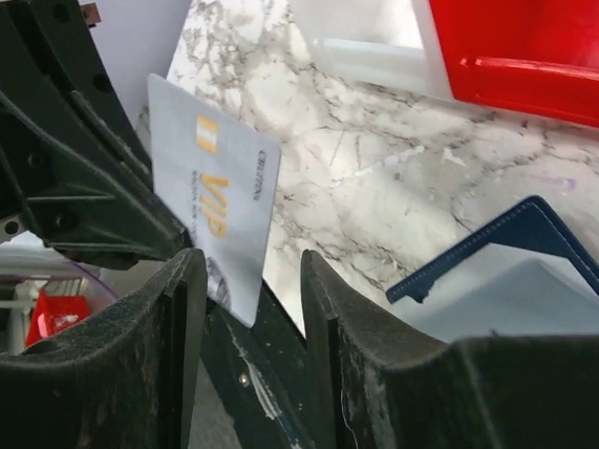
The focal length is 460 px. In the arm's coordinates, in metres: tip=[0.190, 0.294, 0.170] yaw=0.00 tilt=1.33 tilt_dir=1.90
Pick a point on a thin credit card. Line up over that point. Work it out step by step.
Thin credit card: pixel (214, 157)
Where the gripper would land: (474, 281)
Error right in the picture ≈ 0.008 m (as if seen from straight overhead; perspective puts the point's pixel left of the landing spot)
Error up in the picture ≈ 0.028 m
Picture right, in the arm's axes = (cos(yaw), sin(yaw)) = (cos(0.00), sin(0.00)) = (1.000, 0.000)
Picture up, in the arm's axes = (-sin(yaw), cos(yaw)) = (0.000, 1.000)
Move = error right * picture right + error up * picture up = 0.008 * (1.000, 0.000) + 0.028 * (0.000, 1.000) = (0.008, 0.028) m
New position = tip + move = (0.190, 0.294) + (0.008, 0.028) = (0.198, 0.322) m
Length of the move = sqrt(0.008^2 + 0.028^2) = 0.029 m
Lined up before the move (within 0.02 m)? 0.029 >= 0.02, so no
